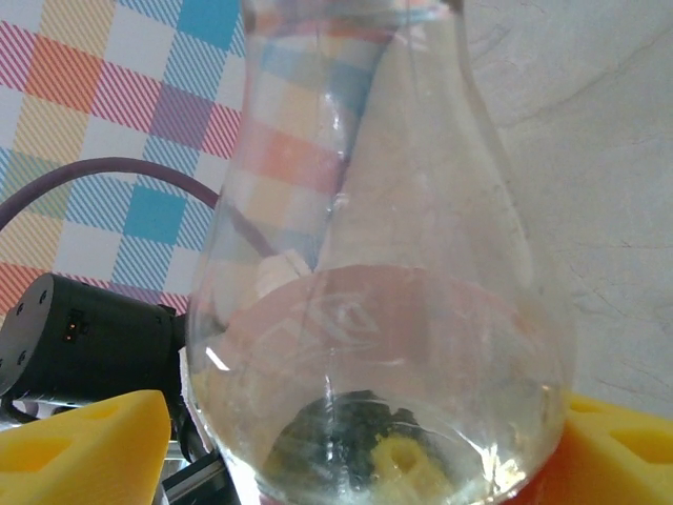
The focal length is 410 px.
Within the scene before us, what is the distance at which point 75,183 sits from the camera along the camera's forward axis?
0.65 metres

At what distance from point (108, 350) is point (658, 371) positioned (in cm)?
32.4

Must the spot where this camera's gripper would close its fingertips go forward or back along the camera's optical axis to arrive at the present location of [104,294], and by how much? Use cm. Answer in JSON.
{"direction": "forward", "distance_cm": 11.1}

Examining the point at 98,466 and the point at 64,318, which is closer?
the point at 98,466

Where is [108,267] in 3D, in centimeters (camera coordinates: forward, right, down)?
(69.7, -37.8, 2.3)

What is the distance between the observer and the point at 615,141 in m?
0.32

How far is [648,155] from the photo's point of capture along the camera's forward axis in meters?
0.30

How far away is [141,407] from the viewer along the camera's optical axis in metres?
0.08

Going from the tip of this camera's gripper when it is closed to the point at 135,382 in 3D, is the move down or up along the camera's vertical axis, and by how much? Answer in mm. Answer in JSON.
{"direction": "down", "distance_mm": 27}

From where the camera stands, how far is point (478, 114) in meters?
0.47

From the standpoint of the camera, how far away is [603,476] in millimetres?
63

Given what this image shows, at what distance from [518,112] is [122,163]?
1.939ft

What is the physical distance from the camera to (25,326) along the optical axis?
0.612 feet

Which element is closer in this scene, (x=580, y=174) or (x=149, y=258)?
(x=580, y=174)

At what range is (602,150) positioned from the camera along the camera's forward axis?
33.1 cm

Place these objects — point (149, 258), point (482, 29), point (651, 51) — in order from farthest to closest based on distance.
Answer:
point (149, 258)
point (482, 29)
point (651, 51)

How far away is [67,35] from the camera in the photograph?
0.61 metres

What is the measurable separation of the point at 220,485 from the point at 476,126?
43.6 centimetres

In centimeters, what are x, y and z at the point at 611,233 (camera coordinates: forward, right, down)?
(31.0, 21.2, -1.6)

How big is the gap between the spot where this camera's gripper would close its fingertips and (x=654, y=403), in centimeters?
27.3

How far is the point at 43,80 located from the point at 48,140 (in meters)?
0.09

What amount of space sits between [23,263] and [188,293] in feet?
0.84

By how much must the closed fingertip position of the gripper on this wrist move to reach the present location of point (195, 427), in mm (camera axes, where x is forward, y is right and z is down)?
(105, -67, 49)

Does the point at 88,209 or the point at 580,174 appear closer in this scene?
the point at 580,174

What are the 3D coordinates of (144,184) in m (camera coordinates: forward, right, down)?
(0.694, -0.315, -0.117)

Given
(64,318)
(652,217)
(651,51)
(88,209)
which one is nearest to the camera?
(64,318)

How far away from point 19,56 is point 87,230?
265 millimetres
